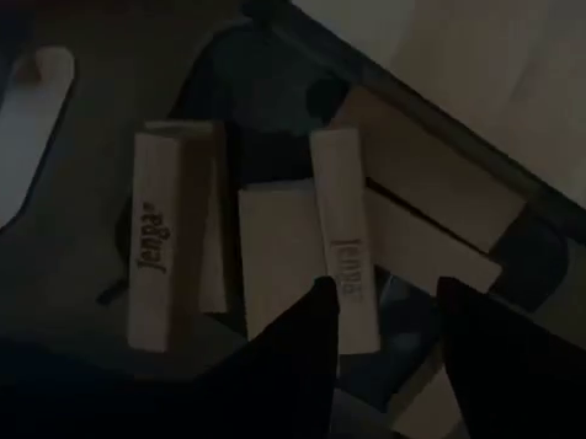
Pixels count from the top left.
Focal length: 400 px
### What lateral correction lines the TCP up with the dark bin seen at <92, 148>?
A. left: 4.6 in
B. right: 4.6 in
A.

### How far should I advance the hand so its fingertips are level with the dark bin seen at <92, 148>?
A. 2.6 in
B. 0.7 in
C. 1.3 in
A.

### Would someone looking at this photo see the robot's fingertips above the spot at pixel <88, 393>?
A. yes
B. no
A.

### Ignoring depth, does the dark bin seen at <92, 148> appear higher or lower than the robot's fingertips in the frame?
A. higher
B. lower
A.

